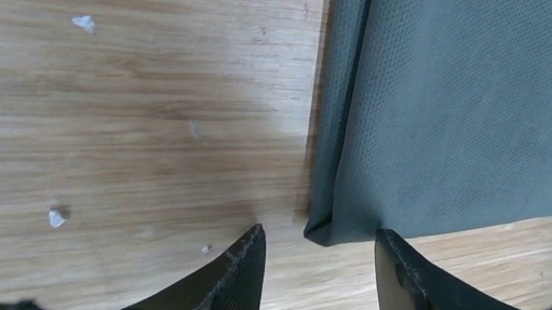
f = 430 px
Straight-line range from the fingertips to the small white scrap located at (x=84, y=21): 9.4 cm.
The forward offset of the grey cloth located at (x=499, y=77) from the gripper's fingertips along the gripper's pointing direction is 4.8 cm.
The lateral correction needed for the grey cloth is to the right.
